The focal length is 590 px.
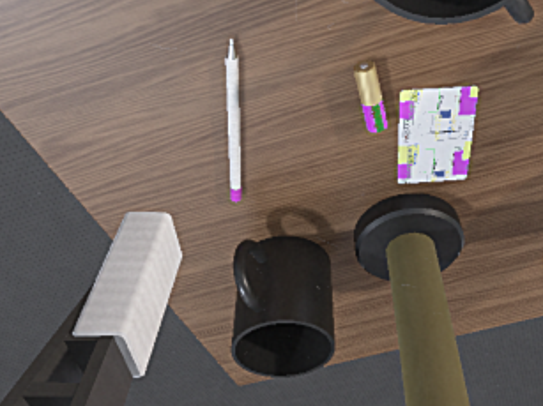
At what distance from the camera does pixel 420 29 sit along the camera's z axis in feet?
1.16

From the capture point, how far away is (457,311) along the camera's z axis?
1.841 feet

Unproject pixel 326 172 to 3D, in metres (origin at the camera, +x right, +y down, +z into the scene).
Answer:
(0.042, -0.023, 0.439)

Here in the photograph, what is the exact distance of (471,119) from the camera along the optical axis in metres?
0.40

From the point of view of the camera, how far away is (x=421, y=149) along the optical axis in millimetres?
419

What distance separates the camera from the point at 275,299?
1.461 ft

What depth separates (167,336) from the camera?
88.77 inches

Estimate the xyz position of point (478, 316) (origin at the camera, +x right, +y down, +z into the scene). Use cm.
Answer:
(20.6, 11.4, 56.7)

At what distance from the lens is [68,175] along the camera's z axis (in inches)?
17.72

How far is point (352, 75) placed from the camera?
37.9cm
